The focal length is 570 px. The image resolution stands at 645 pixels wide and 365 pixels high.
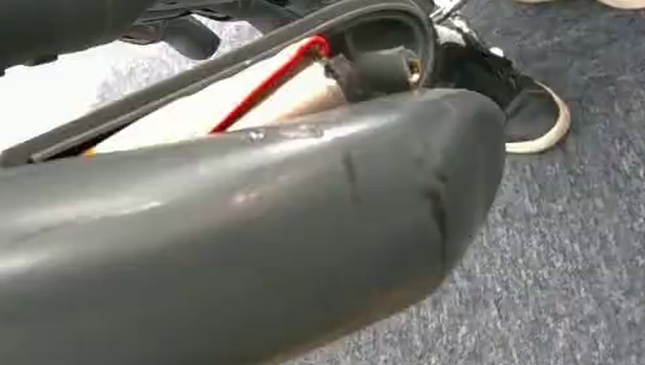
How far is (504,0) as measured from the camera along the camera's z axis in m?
0.967

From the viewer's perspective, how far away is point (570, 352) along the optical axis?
0.646 m

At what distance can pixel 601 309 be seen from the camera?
25.69 inches

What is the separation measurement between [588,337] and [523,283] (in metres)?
0.094

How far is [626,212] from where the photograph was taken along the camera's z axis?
693mm

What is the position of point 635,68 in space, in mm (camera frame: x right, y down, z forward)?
(416, -155, 783)

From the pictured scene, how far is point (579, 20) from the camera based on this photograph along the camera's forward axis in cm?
86.8

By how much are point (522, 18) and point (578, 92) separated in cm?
18.5

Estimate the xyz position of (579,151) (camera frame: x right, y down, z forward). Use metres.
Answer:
(0.333, -0.042, 0.764)

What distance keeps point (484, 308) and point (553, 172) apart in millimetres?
203

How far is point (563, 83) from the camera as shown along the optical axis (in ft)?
2.718

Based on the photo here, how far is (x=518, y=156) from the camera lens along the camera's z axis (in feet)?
2.655

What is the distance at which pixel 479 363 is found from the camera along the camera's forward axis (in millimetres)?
696

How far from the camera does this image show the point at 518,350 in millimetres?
678

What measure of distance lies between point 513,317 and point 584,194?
179 millimetres

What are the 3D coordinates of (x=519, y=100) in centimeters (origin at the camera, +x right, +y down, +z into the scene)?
(26.7, -11.3, 78.9)
